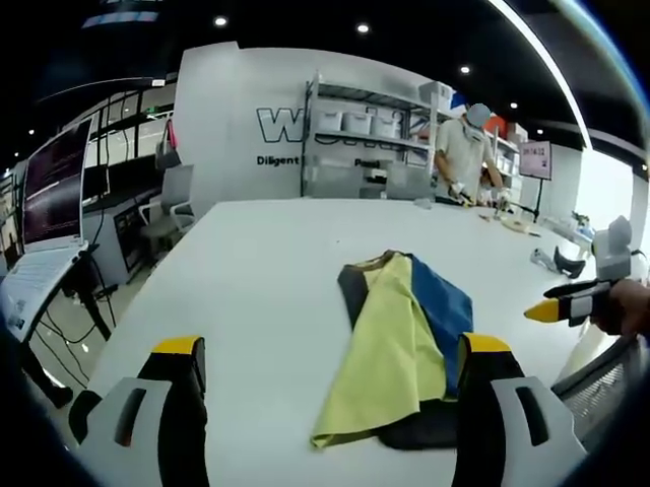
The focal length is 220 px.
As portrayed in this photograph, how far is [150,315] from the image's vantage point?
26.1 cm

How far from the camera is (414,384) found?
0.645ft

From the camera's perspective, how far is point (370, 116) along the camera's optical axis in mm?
2090

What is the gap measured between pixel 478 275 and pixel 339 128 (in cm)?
210.2

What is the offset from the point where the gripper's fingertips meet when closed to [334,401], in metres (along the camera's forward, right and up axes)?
(0.060, 0.007, -0.117)

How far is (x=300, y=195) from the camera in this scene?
108.39 inches

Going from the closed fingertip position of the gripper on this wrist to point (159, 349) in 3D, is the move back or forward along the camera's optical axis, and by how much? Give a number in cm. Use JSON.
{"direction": "back", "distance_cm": 5.6}

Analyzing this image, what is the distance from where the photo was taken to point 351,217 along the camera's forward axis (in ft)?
2.781

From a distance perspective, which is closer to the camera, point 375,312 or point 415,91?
point 375,312

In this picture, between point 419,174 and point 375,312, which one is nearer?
point 375,312

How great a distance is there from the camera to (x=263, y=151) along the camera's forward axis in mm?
2428

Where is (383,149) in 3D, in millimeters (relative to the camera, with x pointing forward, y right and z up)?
(2863, 770, 1360)

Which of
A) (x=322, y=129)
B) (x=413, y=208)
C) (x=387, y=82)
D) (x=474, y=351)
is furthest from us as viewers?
(x=387, y=82)

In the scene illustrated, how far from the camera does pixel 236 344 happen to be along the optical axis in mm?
251

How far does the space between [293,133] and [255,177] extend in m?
0.729

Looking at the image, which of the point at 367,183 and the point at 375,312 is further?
the point at 367,183

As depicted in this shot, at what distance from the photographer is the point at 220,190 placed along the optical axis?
239.1 cm

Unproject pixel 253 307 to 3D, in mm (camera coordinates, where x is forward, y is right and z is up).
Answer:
(326, -126, -106)

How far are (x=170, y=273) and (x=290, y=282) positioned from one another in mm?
286

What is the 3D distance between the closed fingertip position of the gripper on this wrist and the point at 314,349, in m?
0.164

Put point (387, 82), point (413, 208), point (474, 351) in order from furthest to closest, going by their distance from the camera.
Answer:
point (387, 82) > point (413, 208) > point (474, 351)

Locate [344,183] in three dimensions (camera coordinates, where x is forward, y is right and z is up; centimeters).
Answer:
(209.3, 14.4, 60.0)

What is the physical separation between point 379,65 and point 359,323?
3.500 metres

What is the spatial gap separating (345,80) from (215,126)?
5.943 ft

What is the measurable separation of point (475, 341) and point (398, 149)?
131.17 inches

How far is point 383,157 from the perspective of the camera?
2.906 metres

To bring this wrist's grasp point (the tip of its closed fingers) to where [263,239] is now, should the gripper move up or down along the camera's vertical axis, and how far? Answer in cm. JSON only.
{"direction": "up", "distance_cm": 6.0}
